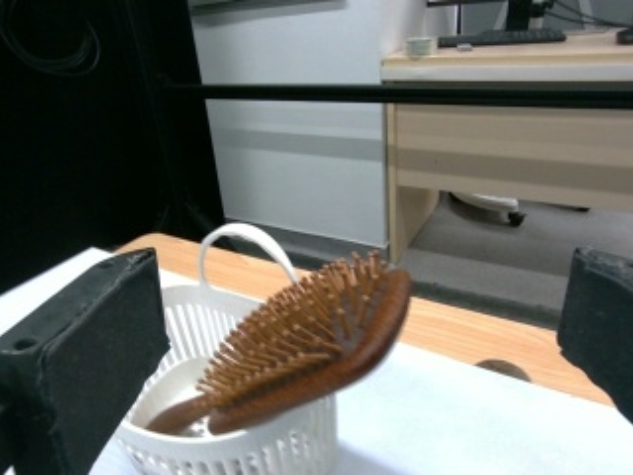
Measure pixel (167,137) to the hairbrush at (319,331), straight line. [metres]

1.43

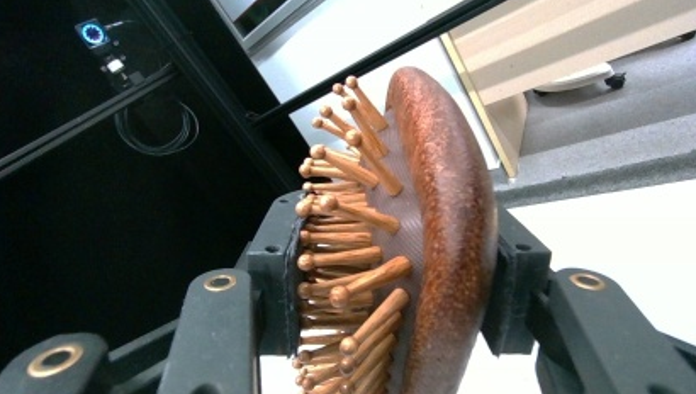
Measure pixel (605,129) to pixel (462,90), straight line. [metres]

0.55

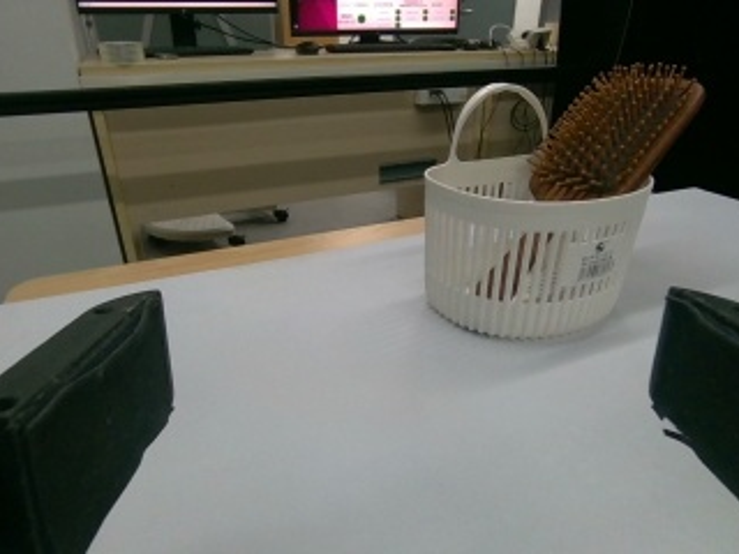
Measure pixel (592,508) to the basket at (511,278), straight line. [metres]

0.14

